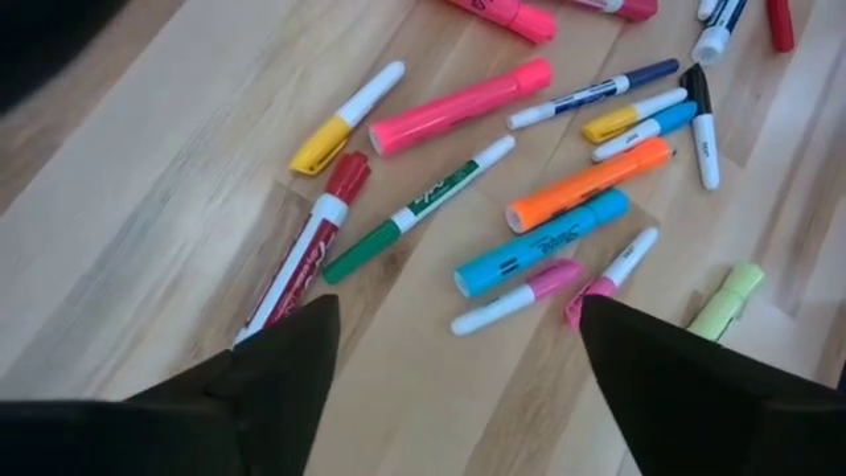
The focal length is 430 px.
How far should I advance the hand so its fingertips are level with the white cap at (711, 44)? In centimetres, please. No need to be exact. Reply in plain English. 23cm or so.
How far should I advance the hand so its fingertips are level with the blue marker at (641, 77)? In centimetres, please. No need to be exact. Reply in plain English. 21cm or so.
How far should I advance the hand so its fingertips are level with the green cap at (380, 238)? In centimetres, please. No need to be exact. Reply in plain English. 12cm or so.
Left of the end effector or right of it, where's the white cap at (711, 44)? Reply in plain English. From what I can see, right.
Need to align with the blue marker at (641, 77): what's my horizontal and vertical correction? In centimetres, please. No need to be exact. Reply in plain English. Move the gripper 13cm right and 6cm up.
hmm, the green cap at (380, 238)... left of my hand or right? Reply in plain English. Left!
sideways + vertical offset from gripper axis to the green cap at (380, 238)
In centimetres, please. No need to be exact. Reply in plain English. Move the gripper 4cm left and 2cm down.
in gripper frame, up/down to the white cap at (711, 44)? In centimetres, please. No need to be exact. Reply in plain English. Shift 8cm up to line up.
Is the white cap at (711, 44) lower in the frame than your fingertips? No.
